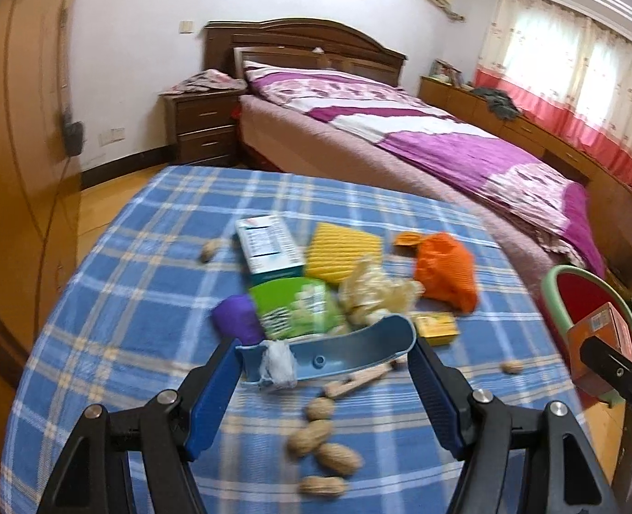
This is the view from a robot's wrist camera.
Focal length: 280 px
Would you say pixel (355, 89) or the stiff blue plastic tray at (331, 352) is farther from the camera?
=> pixel (355, 89)
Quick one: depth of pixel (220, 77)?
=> about 1405 mm
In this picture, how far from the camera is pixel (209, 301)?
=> about 238 mm
